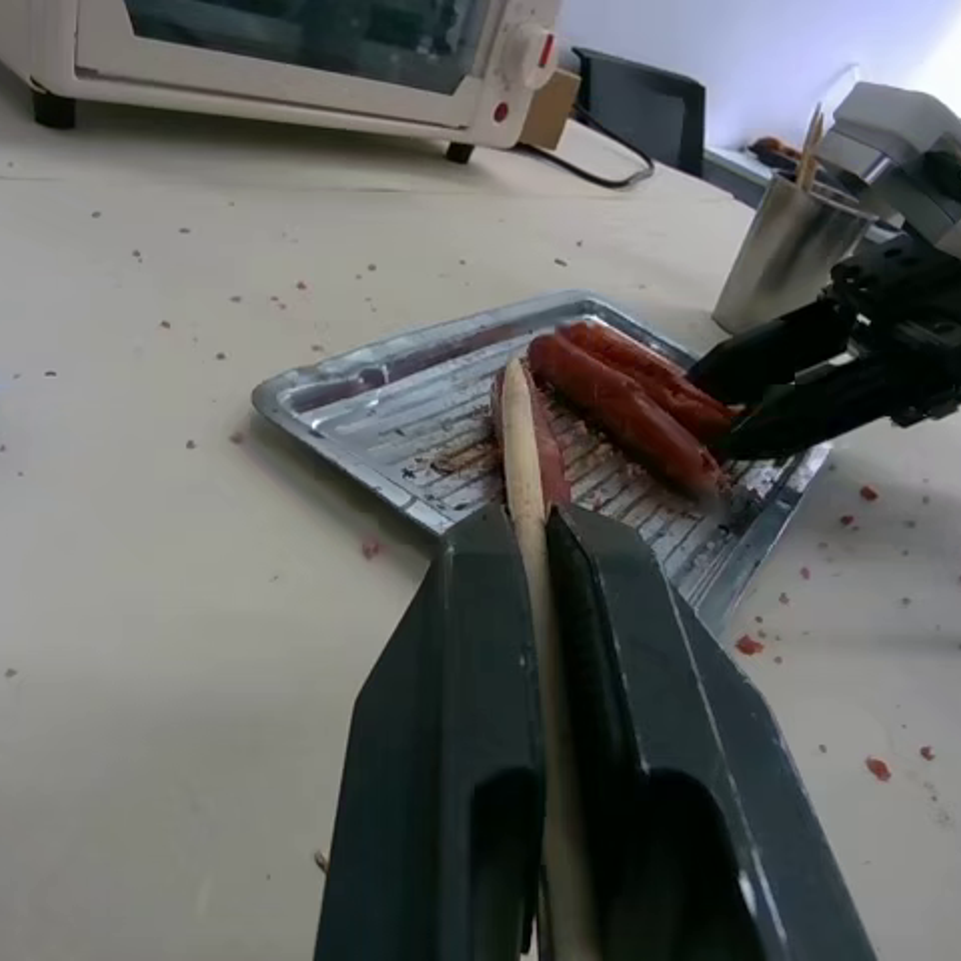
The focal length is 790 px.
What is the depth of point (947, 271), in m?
0.267
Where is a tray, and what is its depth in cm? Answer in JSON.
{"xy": [391, 411], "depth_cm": 24.9}
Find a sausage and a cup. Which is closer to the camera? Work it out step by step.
Sausage: at (609, 395), depth ≈ 28.0 cm
Cup: at (805, 231), depth ≈ 42.3 cm
Compare the depths: 28.0 < 42.3
Closer to the camera: sausage
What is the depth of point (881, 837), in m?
0.179
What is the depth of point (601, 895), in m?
0.065
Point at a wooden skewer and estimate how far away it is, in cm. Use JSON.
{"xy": [569, 891], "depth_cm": 6.5}
